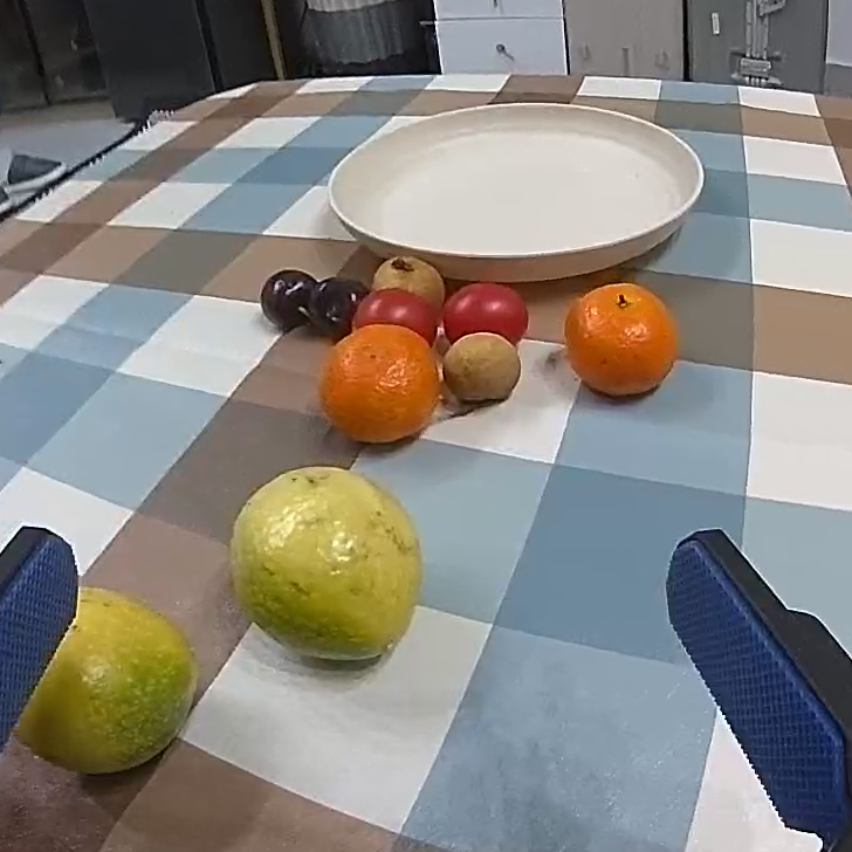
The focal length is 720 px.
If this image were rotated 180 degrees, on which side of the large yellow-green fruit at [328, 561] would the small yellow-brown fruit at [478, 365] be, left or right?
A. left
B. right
A.
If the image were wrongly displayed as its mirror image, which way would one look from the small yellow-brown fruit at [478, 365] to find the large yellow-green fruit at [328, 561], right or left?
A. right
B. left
A.
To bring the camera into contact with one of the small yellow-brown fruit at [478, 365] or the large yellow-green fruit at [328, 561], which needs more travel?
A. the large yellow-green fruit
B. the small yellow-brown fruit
B.
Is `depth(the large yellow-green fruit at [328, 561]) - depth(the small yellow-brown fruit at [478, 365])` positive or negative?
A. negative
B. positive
A.
